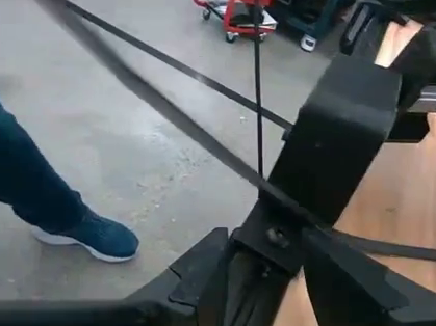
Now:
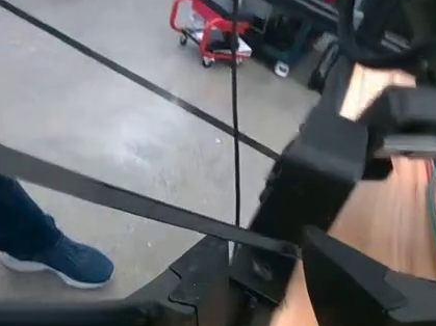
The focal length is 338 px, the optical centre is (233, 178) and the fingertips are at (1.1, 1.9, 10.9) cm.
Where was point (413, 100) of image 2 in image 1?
out of view
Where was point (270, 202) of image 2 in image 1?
[286, 156]
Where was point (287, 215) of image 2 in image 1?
[305, 173]
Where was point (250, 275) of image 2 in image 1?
[263, 241]
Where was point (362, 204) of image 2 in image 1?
[392, 172]
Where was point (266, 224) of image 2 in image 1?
[283, 180]
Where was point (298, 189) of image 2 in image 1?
[315, 141]
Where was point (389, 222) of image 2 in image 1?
[423, 193]
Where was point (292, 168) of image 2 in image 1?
[309, 117]
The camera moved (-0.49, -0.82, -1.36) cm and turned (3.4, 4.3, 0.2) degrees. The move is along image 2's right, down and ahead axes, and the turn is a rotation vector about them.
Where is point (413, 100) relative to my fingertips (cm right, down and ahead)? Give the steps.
Same point in image 1: out of view, so can't triangulate
Estimated depth ≈ 12.7 cm
Right of the camera = (x − centre x) × depth ÷ focal length = (413 − 233) × 12.7 ÷ 338 = 6.8 cm
Down from the camera = (y − centre y) × depth ÷ focal length = (100 − 178) × 12.7 ÷ 338 = -2.9 cm
From the fingertips = (right, down, depth) − fingertips = (6.8, -2.9, 12.7) − (1.1, 1.9, 10.9) = (5.7, -4.8, 1.8) cm
Between the fingers? no
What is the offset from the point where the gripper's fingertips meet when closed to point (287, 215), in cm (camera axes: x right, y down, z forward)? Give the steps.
Same point in image 1: (305, 173)
Lens distortion: small
With the camera's turn undone = (305, 173) rotated by (-3.4, -4.3, -0.2) degrees = (279, 193)
Parallax in y = 193 − 215 = -22 px
Pixels from centre = 193 − 178 = 15 px
Depth = (focal length × move down − pixels from centre × move ahead) ÷ parallax = (338 × (-0.82) − 15 × (-1.36)) ÷ (-22) = (-277.16 − (-20.4)) ÷ (-22) = -256.76 ÷ (-22) = 11.7 cm
Right of the camera = (x − centre x) × depth ÷ focal length = (287 − 233) × 11.7 ÷ 338 = 1.9 cm
Down from the camera = (y − centre y) × depth ÷ focal length = (215 − 178) × 11.7 ÷ 338 = 1.3 cm
From the fingertips = (right, down, depth) − fingertips = (1.9, 1.3, 11.7) − (1.1, 1.9, 10.9) = (0.8, -0.6, 0.8) cm
Between the fingers? maybe
